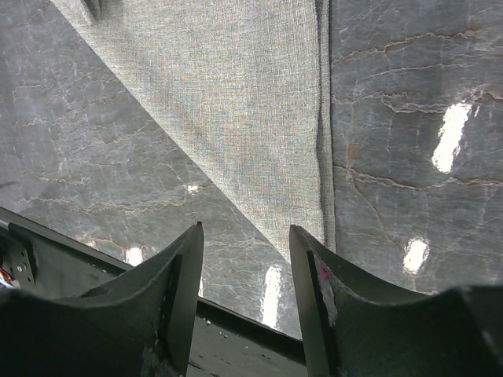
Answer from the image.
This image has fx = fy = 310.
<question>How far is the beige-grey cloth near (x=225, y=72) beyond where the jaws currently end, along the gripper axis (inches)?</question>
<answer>roughly 3.8 in</answer>
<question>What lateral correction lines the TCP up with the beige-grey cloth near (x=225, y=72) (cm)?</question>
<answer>left by 1.2 cm</answer>
